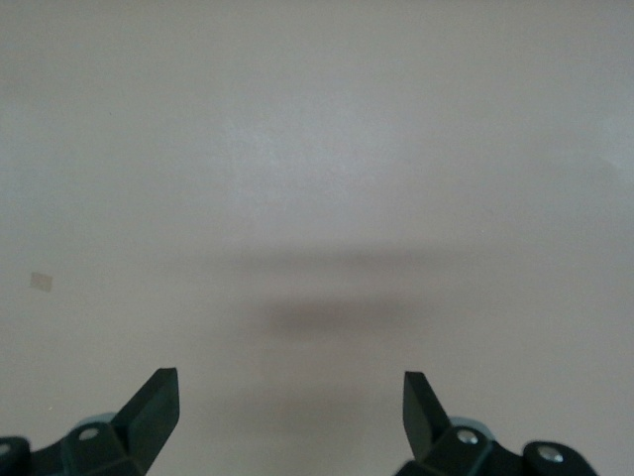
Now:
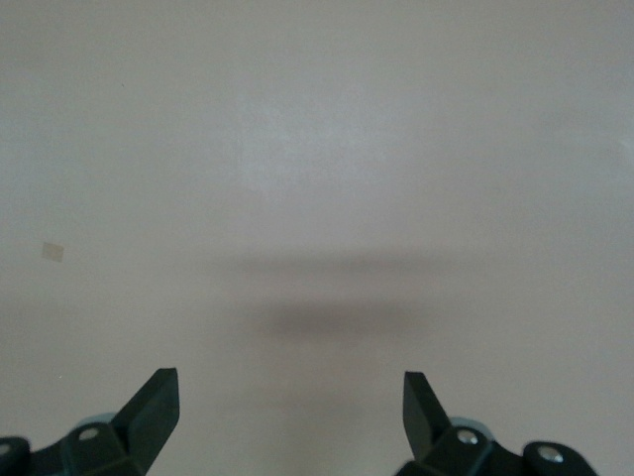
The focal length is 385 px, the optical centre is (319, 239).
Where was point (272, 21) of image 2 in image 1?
[261, 47]
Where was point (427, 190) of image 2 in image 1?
[419, 214]
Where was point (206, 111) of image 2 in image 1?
[195, 138]
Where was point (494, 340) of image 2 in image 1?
[490, 363]
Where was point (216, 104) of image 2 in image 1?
[205, 131]
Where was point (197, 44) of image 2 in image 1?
[185, 70]
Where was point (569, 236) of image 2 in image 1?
[562, 257]
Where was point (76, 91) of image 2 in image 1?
[63, 120]
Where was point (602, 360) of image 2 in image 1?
[599, 381]
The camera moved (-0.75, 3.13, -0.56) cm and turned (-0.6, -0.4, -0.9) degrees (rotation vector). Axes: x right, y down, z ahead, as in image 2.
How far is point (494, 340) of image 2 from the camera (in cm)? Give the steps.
Match in image 1: (490, 363)
Lens distortion: small
With the camera's turn undone = (490, 363) rotated by (0.6, 0.4, 0.9) degrees = (491, 362)
Disparity in y = 362 - 340 = 22 px
Pixels from centre = 362 - 239 = 123 px
Depth = (focal length × move down - pixels from centre × move ahead) / disparity = (385 × 3.13 - 123 × (-0.56)) / 22 = (1205.05 - (-68.88)) / 22 = 1273.93 / 22 = 57.9 cm
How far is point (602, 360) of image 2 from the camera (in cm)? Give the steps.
Match in image 1: (599, 381)
Lens distortion: small
With the camera's turn undone = (599, 381) rotated by (0.6, 0.4, 0.9) degrees = (600, 382)
Disparity in y = 382 - 360 = 22 px
Pixels from centre = 382 - 239 = 143 px
Depth = (focal length × move down - pixels from centre × move ahead) / disparity = (385 × 3.13 - 143 × (-0.56)) / 22 = (1205.05 - (-80.08)) / 22 = 1285.13 / 22 = 58.4 cm
